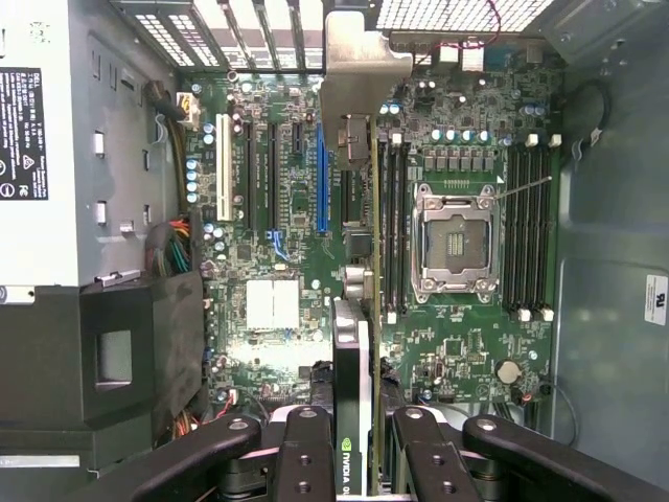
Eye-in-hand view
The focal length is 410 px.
Give the depth of the point at x=323, y=158 relative to the camera. In cm, please. Format: JSON
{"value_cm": 34.6}

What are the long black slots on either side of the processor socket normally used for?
They are used to hold the computer's memory modules.

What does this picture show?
A robot gripper is holding an NVIDIA graphics card above the green motherboard inside an open computer case.

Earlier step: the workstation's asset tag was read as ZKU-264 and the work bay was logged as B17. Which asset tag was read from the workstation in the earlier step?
The asset tag was ZKU-264.

Work out which of the CPU socket seen at x=457, y=235 and the point at x=306, y=421 is closer to the camera. Format: JSON
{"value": "point at x=306, y=421"}

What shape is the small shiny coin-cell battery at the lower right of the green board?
Round

Estimate how far from the lens the point at x=207, y=70 is. In cm, please. Format: JSON
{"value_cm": 33.6}

Which is the far one, the point at x=160, y=363 or the point at x=545, y=150? Format: JSON
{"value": "point at x=545, y=150"}

